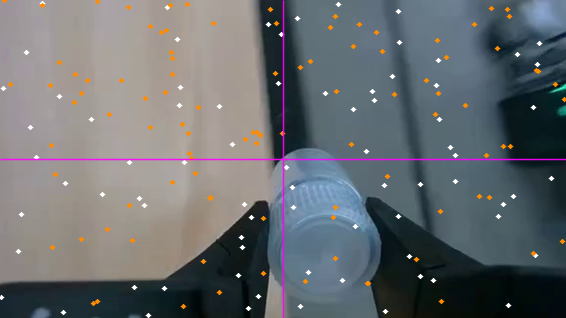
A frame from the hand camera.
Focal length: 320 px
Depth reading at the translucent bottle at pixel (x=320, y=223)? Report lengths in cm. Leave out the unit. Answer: 8.2
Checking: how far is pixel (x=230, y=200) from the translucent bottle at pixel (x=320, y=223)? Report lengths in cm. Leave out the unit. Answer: 14.3
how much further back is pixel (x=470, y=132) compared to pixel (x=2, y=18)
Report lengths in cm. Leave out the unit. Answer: 111.8
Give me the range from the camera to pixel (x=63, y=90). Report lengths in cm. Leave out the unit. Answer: 17.9
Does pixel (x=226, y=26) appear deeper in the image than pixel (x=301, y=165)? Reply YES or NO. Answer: YES
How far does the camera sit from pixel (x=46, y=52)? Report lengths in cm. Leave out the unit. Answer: 17.8
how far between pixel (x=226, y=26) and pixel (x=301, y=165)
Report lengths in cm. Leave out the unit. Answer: 16.7
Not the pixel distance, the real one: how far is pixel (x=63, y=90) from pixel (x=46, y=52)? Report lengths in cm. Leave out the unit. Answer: 2.4
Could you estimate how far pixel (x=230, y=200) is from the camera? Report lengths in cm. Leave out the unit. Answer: 21.7
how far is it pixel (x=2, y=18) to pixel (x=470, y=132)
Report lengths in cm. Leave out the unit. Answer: 144.5
